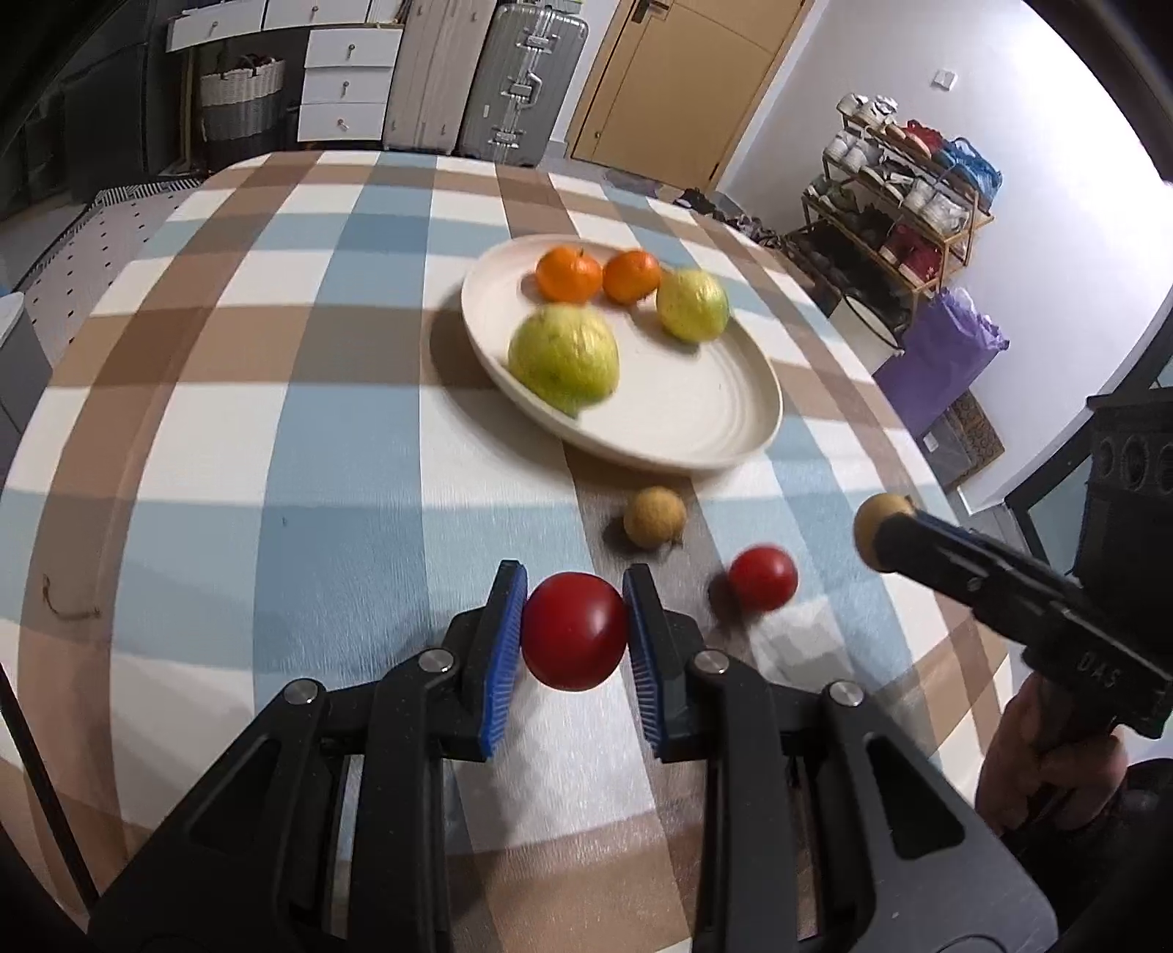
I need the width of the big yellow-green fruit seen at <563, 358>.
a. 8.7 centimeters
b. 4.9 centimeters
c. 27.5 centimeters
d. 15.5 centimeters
b
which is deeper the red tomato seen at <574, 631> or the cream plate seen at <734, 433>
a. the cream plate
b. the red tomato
a
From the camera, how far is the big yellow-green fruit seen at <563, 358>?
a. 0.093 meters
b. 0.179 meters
b
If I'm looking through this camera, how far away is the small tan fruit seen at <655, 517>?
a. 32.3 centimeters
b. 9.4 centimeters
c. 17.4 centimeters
c
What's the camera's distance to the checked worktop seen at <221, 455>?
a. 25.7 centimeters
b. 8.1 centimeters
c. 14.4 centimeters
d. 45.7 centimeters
c
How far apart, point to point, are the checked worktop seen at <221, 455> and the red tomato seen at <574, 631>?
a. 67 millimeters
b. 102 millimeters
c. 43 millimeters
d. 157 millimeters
d
